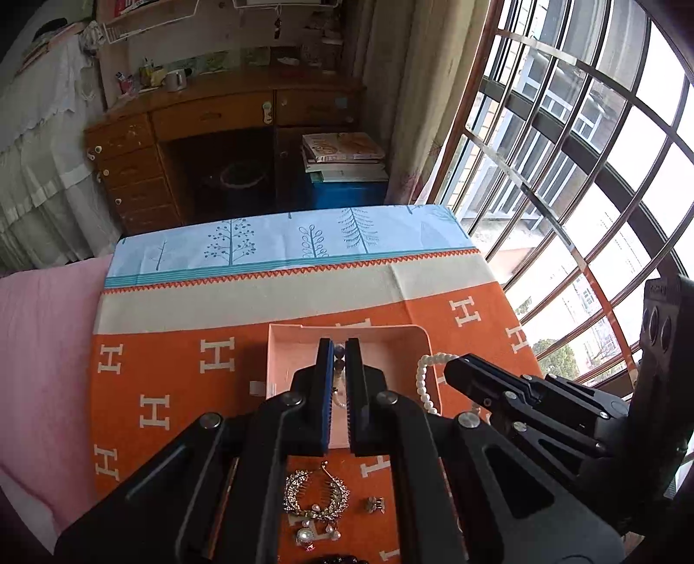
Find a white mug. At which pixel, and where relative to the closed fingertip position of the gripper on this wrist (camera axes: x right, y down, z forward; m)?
[174, 80], offset (-0.667, -0.805, 0.574)

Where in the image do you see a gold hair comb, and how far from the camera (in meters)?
[316,495], 0.209 meters

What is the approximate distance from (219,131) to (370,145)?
0.582 m

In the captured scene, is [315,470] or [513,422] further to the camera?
[315,470]

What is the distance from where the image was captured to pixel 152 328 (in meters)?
0.294

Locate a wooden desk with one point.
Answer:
(208, 117)

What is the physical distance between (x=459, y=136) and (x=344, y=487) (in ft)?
3.210

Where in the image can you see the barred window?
(577, 143)

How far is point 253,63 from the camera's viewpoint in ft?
3.417

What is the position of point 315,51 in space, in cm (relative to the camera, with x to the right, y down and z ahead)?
(-12.0, -104.2, 93.7)

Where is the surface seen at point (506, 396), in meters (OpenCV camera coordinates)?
(0.080, 0.060, 0.101)

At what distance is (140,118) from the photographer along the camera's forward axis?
2.201 ft

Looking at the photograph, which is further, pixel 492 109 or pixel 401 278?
pixel 492 109

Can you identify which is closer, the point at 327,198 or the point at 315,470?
the point at 315,470

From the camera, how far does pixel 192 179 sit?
3.781ft

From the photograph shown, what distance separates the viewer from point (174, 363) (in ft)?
0.899

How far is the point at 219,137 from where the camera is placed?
3.528 ft

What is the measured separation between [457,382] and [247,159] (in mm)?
1380

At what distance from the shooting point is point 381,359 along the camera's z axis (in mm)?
313

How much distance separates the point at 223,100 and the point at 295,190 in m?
0.531

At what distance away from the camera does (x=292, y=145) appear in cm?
98.4

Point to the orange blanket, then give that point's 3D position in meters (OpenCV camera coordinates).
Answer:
[173, 360], at (-0.210, 0.111, 0.276)
